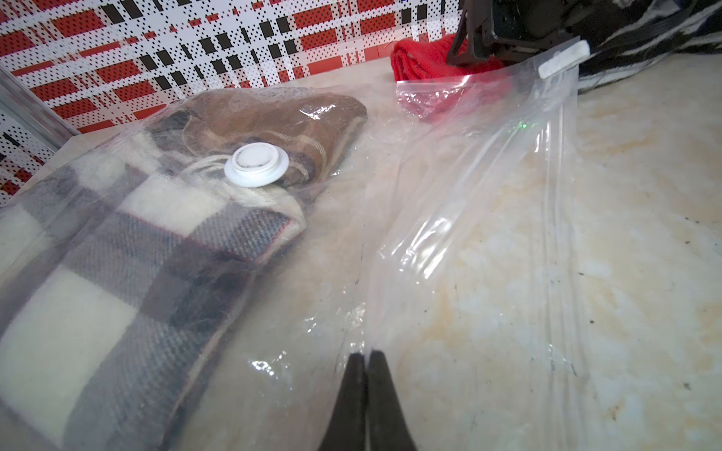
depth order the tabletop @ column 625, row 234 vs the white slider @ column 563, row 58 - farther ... white slider
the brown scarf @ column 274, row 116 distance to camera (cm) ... 26.6
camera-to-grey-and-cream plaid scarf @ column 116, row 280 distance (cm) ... 13.6
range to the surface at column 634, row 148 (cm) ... 23.8
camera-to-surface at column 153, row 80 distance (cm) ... 47.4
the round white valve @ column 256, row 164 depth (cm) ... 20.0
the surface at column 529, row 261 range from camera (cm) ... 18.8
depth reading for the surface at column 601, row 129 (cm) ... 26.1
